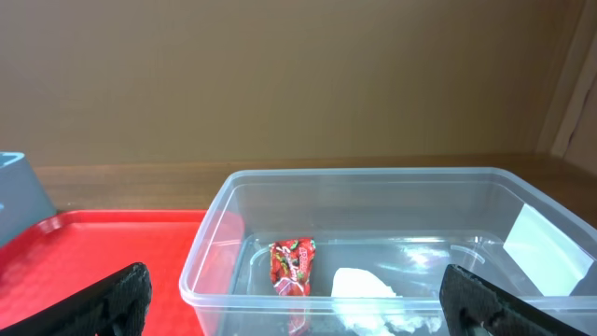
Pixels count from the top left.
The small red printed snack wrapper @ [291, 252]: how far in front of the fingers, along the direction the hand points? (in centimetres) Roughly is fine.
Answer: 21
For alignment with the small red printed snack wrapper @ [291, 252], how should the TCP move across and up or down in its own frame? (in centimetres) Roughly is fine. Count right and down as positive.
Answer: -1, 17
